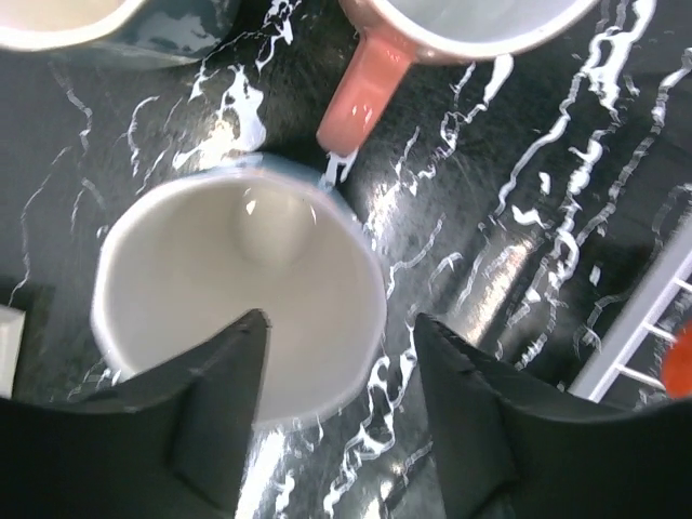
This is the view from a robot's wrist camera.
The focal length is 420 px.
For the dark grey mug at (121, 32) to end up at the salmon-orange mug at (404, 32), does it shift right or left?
right

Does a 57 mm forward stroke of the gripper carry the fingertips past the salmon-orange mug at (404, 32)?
yes

